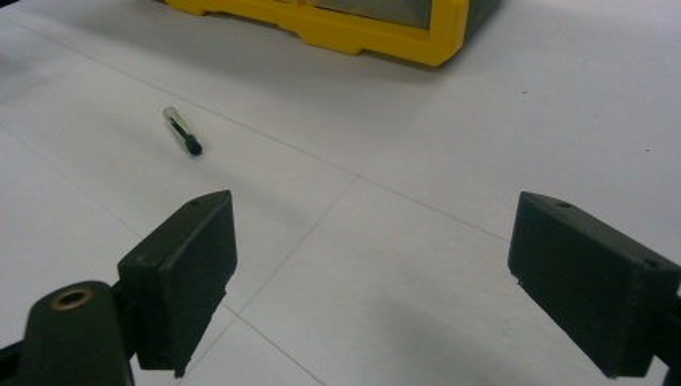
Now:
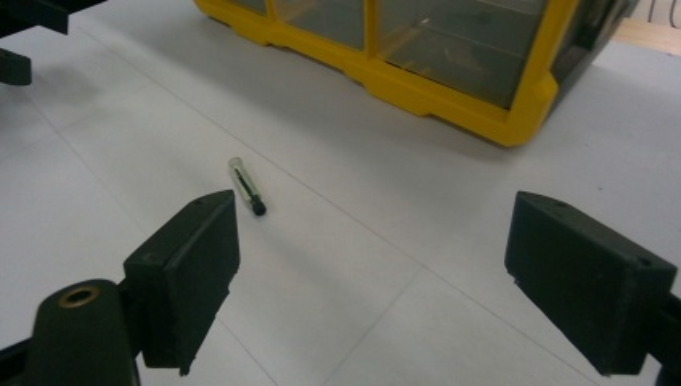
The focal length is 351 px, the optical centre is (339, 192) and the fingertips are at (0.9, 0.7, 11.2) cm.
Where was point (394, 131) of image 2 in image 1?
[329, 70]
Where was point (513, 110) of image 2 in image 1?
[432, 25]
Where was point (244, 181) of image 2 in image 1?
[178, 126]
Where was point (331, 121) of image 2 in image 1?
[267, 69]
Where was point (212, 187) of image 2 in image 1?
[148, 138]
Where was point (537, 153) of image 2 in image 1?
[465, 72]
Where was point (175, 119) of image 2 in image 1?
[110, 86]
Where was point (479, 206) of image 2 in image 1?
[411, 122]
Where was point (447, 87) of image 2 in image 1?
[374, 20]
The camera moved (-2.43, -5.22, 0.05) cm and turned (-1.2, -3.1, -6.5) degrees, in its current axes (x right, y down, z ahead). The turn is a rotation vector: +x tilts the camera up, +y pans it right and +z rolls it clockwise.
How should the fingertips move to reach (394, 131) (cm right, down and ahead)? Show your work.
In image 1: (329, 70)
Lens distortion: small
Corrected for the turn = (329, 70) rotated by (1.2, 3.1, 6.5) degrees = (362, 62)
Disparity in y = 62 - 131 = -69 px
Pixels from centre = 62 - 192 = -130 px
Depth = (focal length * move down - pixels from centre * move ahead) / disparity = (351 * (-5.22) - (-130) * 0.05) / (-69) = (-1832.22 - (-6.5)) / (-69) = -1825.72 / (-69) = 26.5 cm
Right of the camera = (x - centre x) * depth / focal length = (394 - 339) * 26.5 / 351 = 4.2 cm
Down from the camera = (y - centre y) * depth / focal length = (131 - 192) * 26.5 / 351 = -4.6 cm
Offset = (right, down, depth) - fingertips = (4.2, -4.6, 26.5) - (0.9, 0.7, 11.2) = (3.3, -5.3, 15.3) cm
Would closing now pinch that exact spot? no
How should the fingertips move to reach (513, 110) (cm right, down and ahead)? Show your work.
In image 1: (432, 25)
Lens distortion: small
Corrected for the turn = (432, 25) rotated by (1.2, 3.1, 6.5) degrees = (473, 26)
Disparity in y = 26 - 110 = -84 px
Pixels from centre = 26 - 192 = -166 px
Depth = (focal length * move down - pixels from centre * move ahead) / disparity = (351 * (-5.22) - (-166) * 0.05) / (-84) = (-1832.22 - (-8.3)) / (-84) = -1823.92 / (-84) = 21.7 cm
Right of the camera = (x - centre x) * depth / focal length = (513 - 339) * 21.7 / 351 = 10.8 cm
Down from the camera = (y - centre y) * depth / focal length = (110 - 192) * 21.7 / 351 = -5.1 cm
Offset = (right, down, depth) - fingertips = (10.8, -5.1, 21.7) - (0.9, 0.7, 11.2) = (9.9, -5.8, 10.5) cm
Would closing now pinch that exact spot? no
